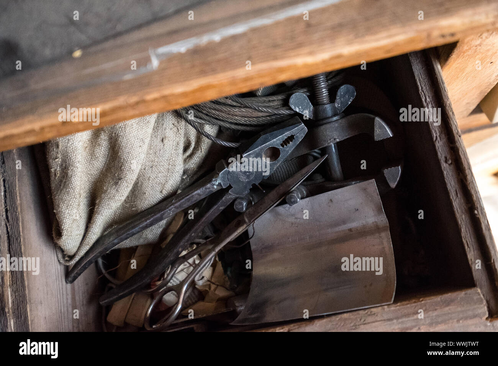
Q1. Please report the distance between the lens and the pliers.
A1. 13.9 in from the camera.

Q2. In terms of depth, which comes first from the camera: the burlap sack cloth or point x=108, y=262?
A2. The burlap sack cloth is closest.

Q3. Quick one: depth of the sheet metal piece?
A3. Its depth is about 13.7 in.

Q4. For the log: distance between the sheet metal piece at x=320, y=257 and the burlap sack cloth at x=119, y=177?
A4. It's about 5.8 in.

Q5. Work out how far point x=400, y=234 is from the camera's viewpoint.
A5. The camera is 14.8 in from point x=400, y=234.

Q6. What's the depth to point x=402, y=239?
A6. Roughly 14.8 in.

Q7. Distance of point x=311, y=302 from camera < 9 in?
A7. No

